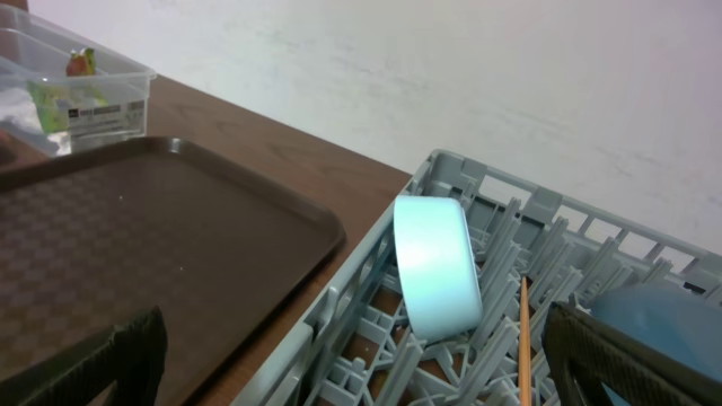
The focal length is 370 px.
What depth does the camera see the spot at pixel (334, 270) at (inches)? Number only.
14.7
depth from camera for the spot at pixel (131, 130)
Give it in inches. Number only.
17.9
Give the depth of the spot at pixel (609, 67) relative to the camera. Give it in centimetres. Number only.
47.5
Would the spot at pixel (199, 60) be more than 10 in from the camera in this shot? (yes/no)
Yes
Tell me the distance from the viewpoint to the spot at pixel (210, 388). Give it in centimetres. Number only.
24.1
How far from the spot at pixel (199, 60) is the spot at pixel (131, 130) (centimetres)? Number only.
30.0
